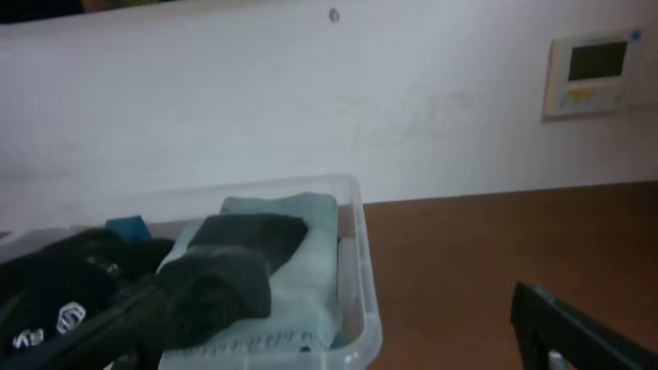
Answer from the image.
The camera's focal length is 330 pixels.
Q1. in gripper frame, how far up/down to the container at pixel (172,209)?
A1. 0.142 m down

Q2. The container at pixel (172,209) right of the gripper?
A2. No

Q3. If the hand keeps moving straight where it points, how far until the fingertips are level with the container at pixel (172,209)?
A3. Roughly 0.314 m

